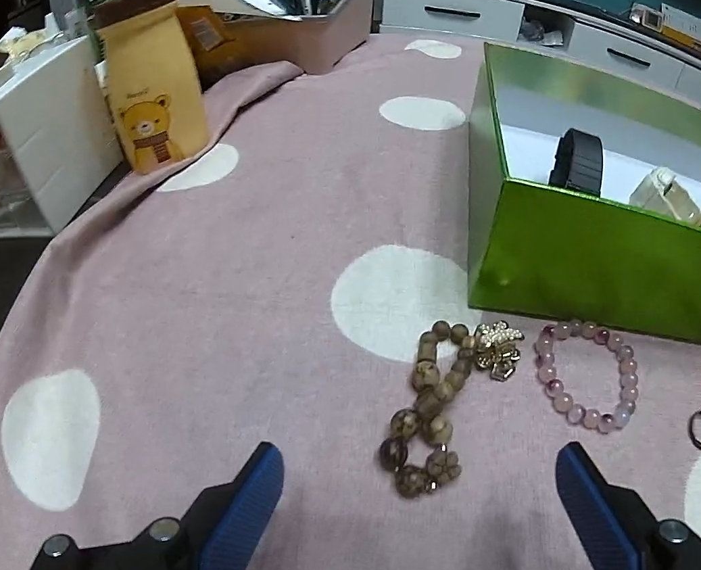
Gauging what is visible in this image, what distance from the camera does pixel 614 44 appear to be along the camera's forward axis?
1363 millimetres

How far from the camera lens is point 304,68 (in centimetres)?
39.4

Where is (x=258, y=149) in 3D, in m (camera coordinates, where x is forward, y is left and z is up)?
(0.290, 0.069, 0.100)

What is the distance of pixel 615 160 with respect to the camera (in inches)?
11.27

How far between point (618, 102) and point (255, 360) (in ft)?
1.059

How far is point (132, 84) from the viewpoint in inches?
9.11

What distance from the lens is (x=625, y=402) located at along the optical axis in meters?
0.147

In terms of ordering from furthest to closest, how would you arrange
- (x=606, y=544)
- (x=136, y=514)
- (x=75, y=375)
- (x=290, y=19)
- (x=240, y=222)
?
1. (x=290, y=19)
2. (x=240, y=222)
3. (x=75, y=375)
4. (x=136, y=514)
5. (x=606, y=544)

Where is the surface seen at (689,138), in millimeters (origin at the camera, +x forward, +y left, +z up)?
(256, -284, 141)

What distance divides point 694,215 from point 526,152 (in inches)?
5.40

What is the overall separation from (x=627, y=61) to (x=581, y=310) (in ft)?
6.496

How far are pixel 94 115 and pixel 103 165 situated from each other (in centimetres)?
4.4

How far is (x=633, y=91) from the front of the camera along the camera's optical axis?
24.9cm

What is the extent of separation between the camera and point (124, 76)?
0.741 feet

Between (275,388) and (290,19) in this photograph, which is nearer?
(275,388)

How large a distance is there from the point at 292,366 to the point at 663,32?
240.4 centimetres

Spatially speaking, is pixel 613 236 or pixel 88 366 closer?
pixel 613 236

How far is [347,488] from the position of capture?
0.450ft

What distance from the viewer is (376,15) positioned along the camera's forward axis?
5.280 ft

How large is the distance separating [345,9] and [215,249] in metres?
0.325

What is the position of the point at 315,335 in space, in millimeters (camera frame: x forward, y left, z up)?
(182, 16, -22)

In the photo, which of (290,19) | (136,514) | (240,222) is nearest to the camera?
(136,514)

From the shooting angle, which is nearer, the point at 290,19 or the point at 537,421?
the point at 537,421
